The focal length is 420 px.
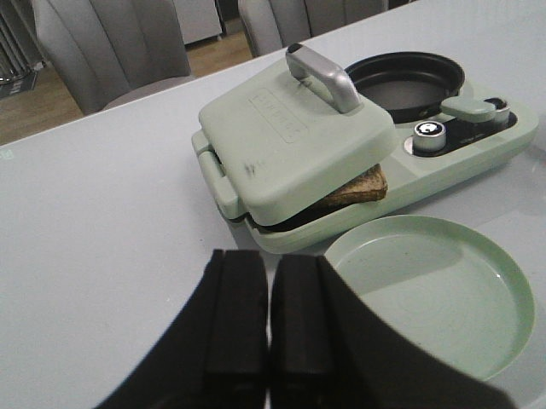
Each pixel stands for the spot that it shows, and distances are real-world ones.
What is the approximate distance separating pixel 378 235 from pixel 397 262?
0.04 meters

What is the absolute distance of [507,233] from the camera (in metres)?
0.43

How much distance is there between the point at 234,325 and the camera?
0.271 feet

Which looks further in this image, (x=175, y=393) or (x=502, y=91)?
(x=502, y=91)

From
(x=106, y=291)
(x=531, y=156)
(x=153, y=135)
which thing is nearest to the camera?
(x=106, y=291)

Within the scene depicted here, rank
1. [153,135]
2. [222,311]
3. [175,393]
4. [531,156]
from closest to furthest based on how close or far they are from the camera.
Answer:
[175,393] < [222,311] < [531,156] < [153,135]

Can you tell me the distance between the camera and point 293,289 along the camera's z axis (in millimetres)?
98

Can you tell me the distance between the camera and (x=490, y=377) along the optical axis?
30.8 cm

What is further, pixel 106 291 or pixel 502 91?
pixel 502 91

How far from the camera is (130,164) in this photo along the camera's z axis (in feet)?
2.20

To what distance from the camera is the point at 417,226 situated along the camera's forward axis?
0.44 m

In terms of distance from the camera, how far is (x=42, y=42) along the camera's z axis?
1378 mm

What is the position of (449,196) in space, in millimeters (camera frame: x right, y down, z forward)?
(200, 12, 480)

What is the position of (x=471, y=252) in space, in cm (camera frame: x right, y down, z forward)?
(19.1, 6.5, 40.7)

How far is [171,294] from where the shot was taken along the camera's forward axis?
0.45m

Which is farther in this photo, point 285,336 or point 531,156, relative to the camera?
point 531,156

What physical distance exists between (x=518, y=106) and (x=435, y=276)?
0.783 ft

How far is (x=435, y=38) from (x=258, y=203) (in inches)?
24.45

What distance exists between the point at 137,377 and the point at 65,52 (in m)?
1.61

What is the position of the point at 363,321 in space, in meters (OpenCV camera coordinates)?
(0.017, 0.026, 0.081)

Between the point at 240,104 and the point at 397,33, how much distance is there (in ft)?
1.65

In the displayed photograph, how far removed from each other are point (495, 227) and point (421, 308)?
0.435 feet

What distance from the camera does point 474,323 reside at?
353 millimetres
